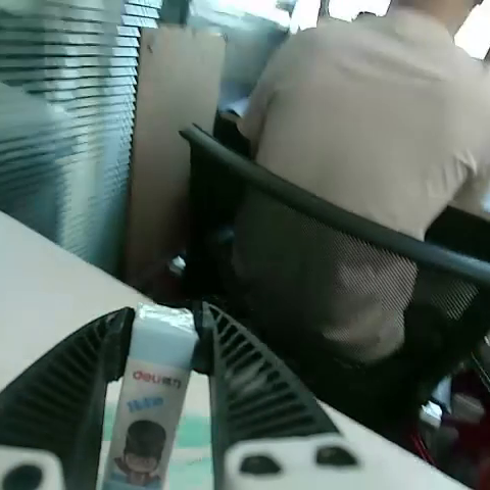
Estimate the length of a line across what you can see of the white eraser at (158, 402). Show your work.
True size ~ 1.8 cm
Endpoints: (119, 395), (181, 407)
Apparent size = sqrt((181 - 119)**2 + (407 - 395)**2) = 63 px
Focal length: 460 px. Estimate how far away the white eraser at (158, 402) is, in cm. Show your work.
Distance = focal length * true size / apparent size = 460 * 1.8 / 63 = 13.1 cm
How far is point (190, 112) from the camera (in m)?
1.32
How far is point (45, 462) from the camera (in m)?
0.08
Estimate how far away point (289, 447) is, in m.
0.08
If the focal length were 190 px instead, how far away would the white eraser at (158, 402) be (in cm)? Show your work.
Distance = focal length * true size / apparent size = 190 * 1.8 / 63 = 5.4 cm
